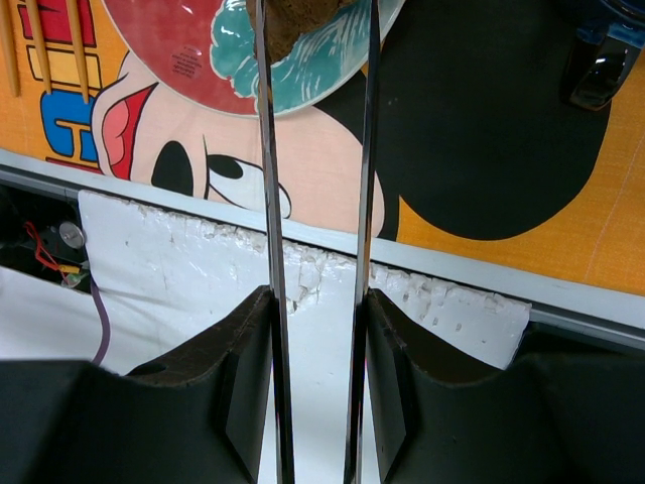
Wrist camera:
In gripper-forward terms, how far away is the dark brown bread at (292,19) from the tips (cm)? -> 13.8 cm in the pointing direction.
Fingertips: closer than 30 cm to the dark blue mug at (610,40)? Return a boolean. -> True
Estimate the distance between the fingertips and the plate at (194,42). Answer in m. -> I'd put it at 0.211 m.
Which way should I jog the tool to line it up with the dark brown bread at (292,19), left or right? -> Hmm, left.
